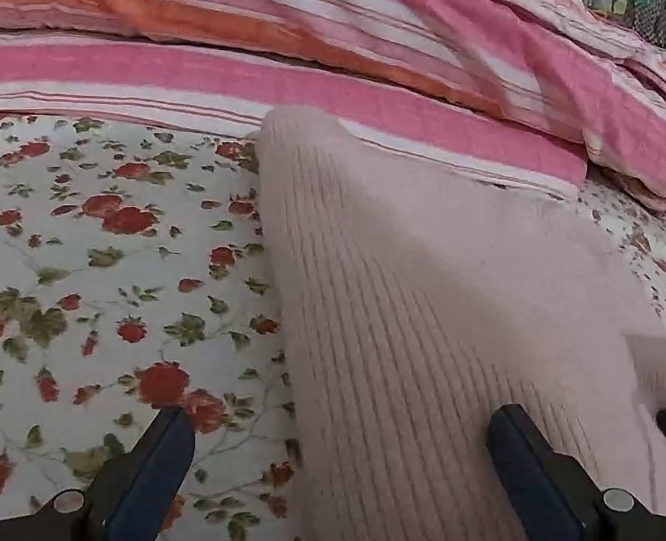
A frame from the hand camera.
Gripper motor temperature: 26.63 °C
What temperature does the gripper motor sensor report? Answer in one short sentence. The gripper motor temperature is 26.63 °C.
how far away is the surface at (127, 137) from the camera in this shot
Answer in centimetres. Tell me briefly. Around 25.1cm.
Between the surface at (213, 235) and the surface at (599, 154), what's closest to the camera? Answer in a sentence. The surface at (213, 235) sits closer.
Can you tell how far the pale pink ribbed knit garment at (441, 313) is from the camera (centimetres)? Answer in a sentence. I'd estimate 14.0cm.
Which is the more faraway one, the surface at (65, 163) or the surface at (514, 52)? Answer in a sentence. It's the surface at (514, 52).
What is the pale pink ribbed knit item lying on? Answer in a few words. A white fabric with red flowers
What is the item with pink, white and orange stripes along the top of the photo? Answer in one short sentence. It is a piece of striped cloth.
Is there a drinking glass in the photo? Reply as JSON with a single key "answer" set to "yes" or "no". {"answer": "no"}
